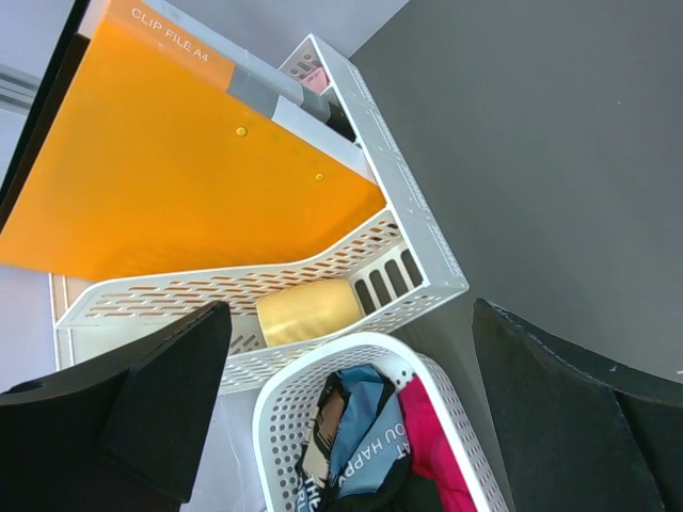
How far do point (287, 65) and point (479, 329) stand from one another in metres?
0.452

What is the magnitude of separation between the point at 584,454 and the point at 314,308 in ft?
1.221

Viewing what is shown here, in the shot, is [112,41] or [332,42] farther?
[332,42]

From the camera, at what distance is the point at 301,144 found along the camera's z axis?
363 millimetres

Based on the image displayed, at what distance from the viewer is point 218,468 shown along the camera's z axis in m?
0.433

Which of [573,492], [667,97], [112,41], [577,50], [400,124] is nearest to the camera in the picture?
[573,492]

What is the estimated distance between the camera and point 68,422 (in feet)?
0.216

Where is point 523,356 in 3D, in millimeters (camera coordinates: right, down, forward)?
(44, 25, 104)

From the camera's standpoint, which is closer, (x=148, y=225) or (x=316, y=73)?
(x=148, y=225)

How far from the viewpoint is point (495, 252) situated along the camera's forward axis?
407 millimetres

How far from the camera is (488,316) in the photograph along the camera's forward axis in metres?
0.131

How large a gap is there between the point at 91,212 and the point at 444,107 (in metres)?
0.363

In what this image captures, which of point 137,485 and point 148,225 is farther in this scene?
point 148,225

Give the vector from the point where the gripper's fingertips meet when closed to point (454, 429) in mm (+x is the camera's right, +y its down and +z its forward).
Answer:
(83, 117, 177)

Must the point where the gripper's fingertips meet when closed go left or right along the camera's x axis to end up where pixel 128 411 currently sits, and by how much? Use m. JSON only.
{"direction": "left", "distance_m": 0.045}

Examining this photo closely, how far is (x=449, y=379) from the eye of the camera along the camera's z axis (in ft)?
1.378

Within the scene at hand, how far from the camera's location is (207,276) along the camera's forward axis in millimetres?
393

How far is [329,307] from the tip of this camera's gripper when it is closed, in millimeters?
294

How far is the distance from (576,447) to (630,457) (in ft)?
0.053

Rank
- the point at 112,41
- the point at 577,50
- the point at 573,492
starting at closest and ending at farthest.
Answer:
the point at 573,492
the point at 112,41
the point at 577,50

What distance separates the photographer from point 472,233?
1.386 feet

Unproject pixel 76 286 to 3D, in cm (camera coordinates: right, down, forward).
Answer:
(-26.0, 2.9, 39.6)

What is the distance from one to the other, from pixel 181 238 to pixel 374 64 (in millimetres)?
321

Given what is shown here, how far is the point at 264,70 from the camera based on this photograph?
36.4cm

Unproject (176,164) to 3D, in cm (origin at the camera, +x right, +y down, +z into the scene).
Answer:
(-14.0, -7.5, 34.0)

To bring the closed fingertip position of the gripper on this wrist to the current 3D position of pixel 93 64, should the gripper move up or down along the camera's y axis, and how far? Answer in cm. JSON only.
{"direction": "up", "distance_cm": 14.5}

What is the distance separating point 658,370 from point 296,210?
336mm
